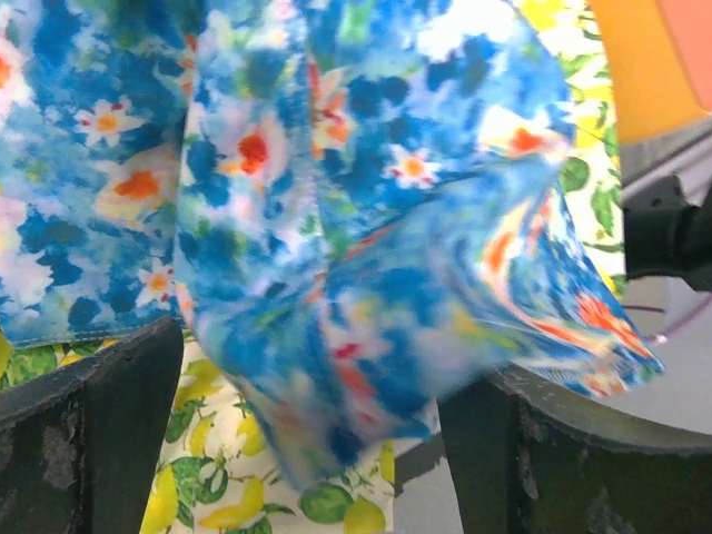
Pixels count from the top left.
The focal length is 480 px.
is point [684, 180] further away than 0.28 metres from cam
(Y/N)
Y
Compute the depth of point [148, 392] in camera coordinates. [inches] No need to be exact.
roughly 5 inches
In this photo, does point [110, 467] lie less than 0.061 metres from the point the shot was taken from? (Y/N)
N
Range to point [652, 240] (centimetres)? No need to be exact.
roughly 42 centimetres
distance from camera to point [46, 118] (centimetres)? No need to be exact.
roughly 15 centimetres
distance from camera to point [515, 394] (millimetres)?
roughly 89 millimetres
